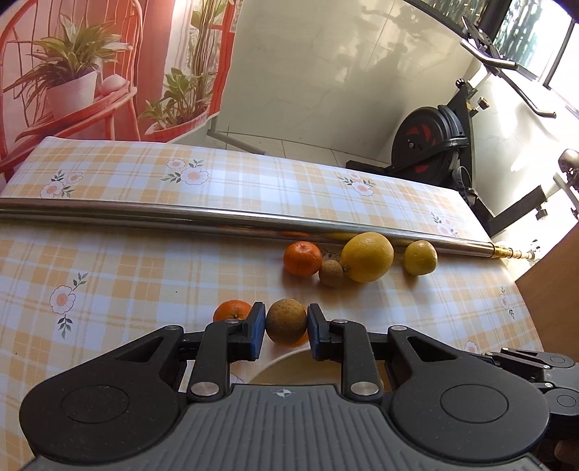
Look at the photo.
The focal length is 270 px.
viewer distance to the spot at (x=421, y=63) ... 109.7 cm.
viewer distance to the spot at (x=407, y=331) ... 8.9 cm.
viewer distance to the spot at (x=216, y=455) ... 3.8 cm.
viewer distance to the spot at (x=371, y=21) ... 92.3 cm.
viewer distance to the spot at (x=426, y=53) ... 104.9 cm.
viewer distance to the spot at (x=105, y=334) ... 19.3 cm.
